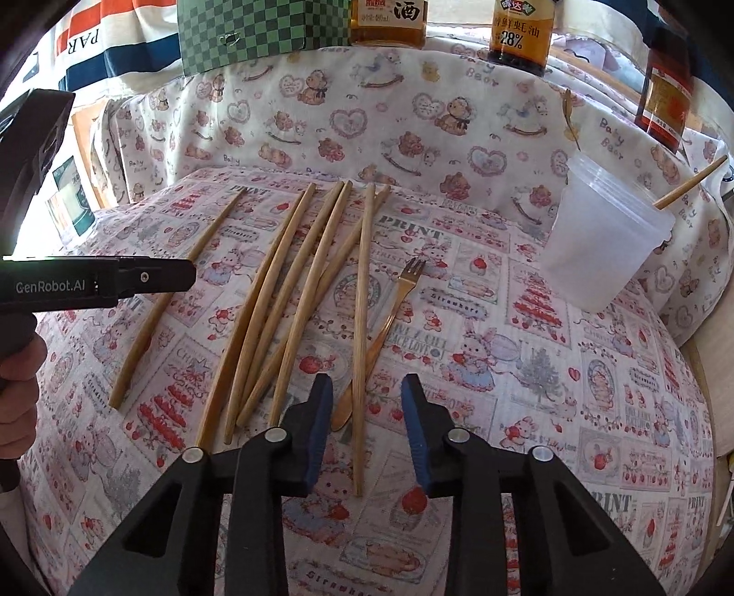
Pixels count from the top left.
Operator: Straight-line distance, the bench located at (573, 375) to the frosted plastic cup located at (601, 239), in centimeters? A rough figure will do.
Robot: 9 cm
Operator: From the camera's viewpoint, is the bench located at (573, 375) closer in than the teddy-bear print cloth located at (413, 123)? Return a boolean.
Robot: True
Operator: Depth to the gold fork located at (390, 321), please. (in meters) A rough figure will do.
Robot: 0.16 m
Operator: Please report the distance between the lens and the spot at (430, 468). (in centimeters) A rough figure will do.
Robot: 7 cm
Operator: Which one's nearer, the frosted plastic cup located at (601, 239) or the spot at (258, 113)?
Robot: The frosted plastic cup located at (601, 239)
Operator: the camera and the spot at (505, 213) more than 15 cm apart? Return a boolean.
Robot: True
